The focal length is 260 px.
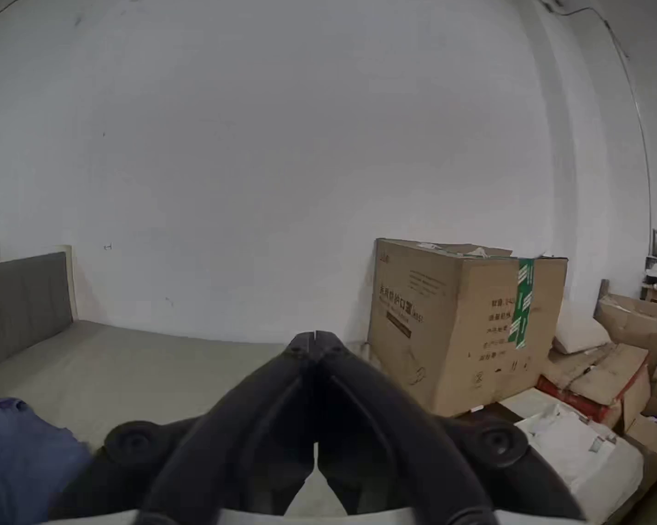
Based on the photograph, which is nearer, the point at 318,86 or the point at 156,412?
the point at 156,412

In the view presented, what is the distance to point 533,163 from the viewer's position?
1291 millimetres

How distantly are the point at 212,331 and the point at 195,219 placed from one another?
51.0 centimetres

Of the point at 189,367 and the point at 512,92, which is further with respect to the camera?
the point at 512,92

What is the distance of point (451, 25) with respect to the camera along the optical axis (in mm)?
1024

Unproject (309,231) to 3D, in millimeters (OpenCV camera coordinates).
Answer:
(-83, -134, 1113)

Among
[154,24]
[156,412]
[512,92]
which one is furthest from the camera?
[512,92]

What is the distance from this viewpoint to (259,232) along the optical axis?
1073mm

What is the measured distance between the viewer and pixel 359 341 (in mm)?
1242

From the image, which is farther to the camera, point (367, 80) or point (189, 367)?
point (367, 80)

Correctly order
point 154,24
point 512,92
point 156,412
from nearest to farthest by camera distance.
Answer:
1. point 156,412
2. point 154,24
3. point 512,92

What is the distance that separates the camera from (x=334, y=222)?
44.38 inches

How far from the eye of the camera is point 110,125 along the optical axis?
0.835m

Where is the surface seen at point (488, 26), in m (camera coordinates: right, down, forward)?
(1.156, -1.549, 1.053)

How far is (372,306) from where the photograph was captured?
1.209 m

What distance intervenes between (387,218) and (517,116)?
1.173 metres

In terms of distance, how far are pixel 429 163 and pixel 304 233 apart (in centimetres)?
70.0

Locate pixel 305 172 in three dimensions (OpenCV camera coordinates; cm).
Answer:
(-9.7, -38.2, 106.6)

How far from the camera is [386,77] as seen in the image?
1.044 m

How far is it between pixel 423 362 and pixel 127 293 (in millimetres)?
1255

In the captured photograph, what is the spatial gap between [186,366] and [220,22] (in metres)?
1.588

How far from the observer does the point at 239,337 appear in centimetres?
112.5

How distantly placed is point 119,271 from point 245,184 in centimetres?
74.2
